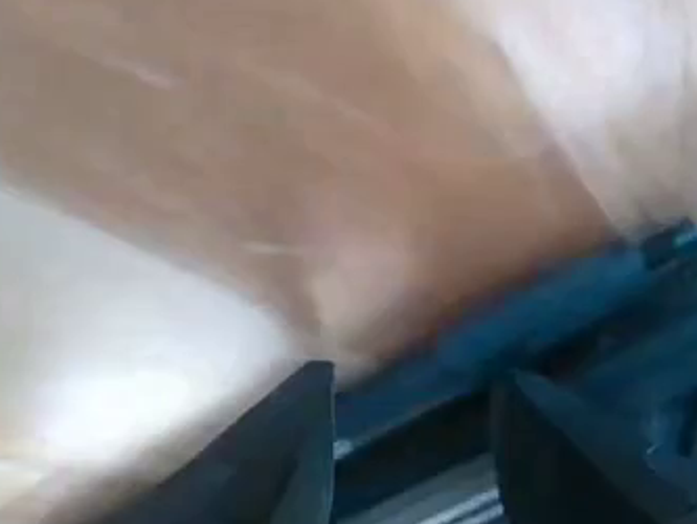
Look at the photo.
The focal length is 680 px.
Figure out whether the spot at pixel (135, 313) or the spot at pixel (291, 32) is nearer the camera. the spot at pixel (291, 32)
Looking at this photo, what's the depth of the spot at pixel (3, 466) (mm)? 113 mm
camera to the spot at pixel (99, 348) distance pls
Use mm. 92 mm
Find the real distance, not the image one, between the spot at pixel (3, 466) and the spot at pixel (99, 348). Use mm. 39 mm
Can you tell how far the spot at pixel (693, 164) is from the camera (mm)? 89 mm
